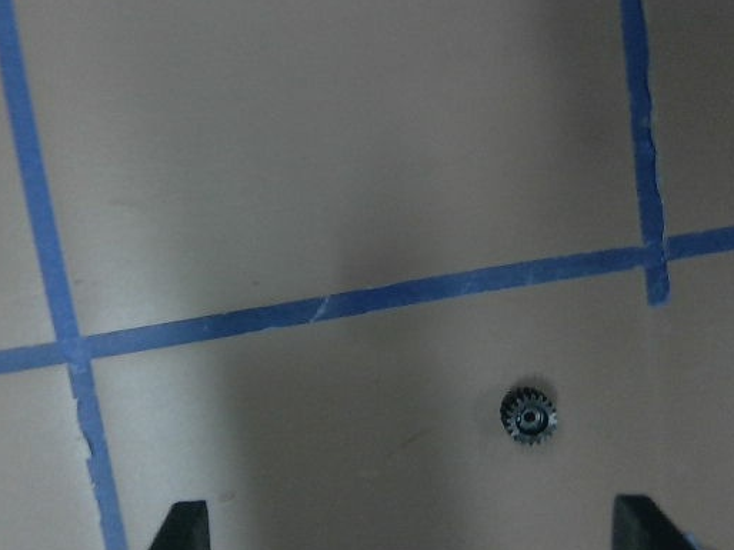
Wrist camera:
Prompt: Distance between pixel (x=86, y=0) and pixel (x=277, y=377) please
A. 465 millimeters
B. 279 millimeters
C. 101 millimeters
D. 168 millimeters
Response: D

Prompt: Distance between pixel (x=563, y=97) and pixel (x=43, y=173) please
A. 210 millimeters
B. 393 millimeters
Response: A

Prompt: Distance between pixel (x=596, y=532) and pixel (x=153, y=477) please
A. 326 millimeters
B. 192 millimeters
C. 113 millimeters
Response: B

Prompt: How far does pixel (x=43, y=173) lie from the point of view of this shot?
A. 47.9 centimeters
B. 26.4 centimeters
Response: B

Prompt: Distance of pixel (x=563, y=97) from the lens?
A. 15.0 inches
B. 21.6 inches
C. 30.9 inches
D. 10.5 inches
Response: D

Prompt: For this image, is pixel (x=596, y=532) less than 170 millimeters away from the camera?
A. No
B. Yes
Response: A

